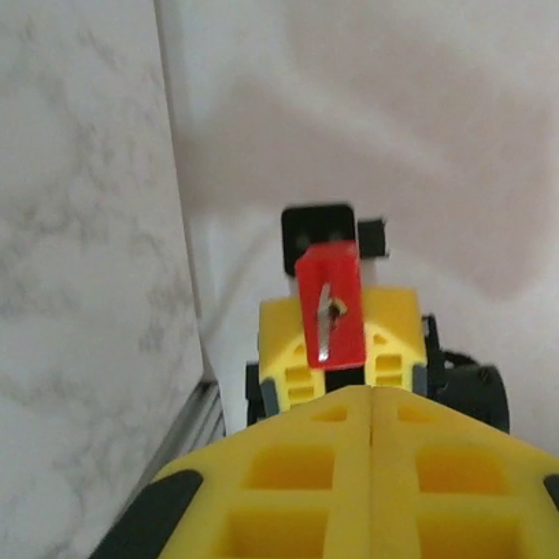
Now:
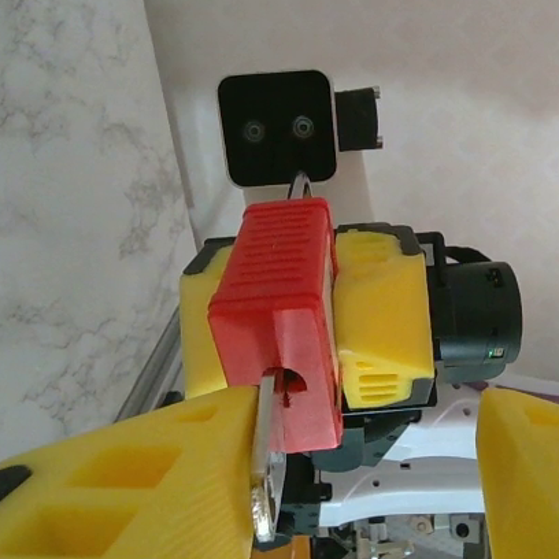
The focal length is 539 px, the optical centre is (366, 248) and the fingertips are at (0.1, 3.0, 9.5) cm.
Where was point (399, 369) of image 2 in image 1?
[403, 350]
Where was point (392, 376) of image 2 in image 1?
[398, 359]
